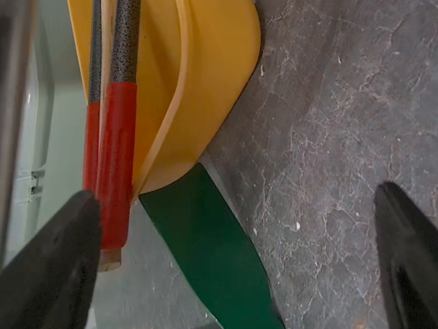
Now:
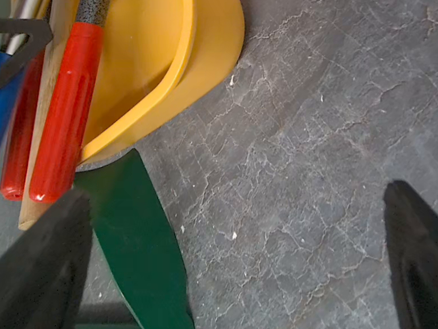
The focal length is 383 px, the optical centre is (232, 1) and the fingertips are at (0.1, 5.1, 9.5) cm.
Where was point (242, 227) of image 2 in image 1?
[302, 215]
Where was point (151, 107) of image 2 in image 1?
[172, 121]
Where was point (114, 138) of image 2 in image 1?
[157, 158]
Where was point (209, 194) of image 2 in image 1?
[268, 189]
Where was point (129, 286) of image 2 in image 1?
[208, 295]
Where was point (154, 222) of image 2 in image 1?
[231, 232]
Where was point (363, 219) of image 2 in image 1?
[407, 174]
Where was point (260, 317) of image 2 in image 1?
[338, 307]
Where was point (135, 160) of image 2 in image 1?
[204, 175]
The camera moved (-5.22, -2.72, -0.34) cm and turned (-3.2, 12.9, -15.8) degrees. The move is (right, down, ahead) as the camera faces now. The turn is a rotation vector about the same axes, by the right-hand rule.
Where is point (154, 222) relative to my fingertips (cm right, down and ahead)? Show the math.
Match in image 1: (231, 232)
Lens distortion: small
Corrected for the turn = (231, 232) rotated by (3.2, -12.9, 15.8) degrees = (84, 192)
Parallax in x = 84 − 154 = -70 px
Pixels from centre = 84 − 232 = -148 px
Depth = (focal length × move right − pixels from centre × move ahead) ÷ parallax = (383 × (-5.22) − (-148) × (-0.34)) ÷ (-70) = (-1999.26 − 50.32) ÷ (-70) = -2049.58 ÷ (-70) = 29.3 cm
Right of the camera ≈ -6.0 cm
Down from the camera ≈ 15.8 cm
From the fingertips = (right, down, depth) − fingertips = (-6.0, 15.8, 29.3) − (0.1, 5.1, 9.5) = (-6.1, 10.7, 19.8) cm
If I closed now, would that point be between the fingertips? no
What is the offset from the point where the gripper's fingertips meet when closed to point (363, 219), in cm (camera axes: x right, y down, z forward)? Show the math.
Match in image 1: (407, 174)
Lens distortion: small
Corrected for the turn = (407, 174) rotated by (3.2, -12.9, 15.8) degrees = (264, 166)
Parallax in x = 264 − 363 = -99 px
Pixels from centre = 264 − 232 = 32 px
Depth = (focal length × move right − pixels from centre × move ahead) ÷ parallax = (383 × (-5.22) − 32 × (-0.34)) ÷ (-99) = (-1999.26 − (-10.88)) ÷ (-99) = -1988.38 ÷ (-99) = 20.1 cm
Right of the camera ≈ 6.9 cm
Down from the camera ≈ 10.7 cm
From the fingertips = (right, down, depth) − fingertips = (6.9, 10.7, 20.1) − (0.1, 5.1, 9.5) = (6.8, 5.6, 10.6) cm
If I closed now, would that point be between the fingertips? no
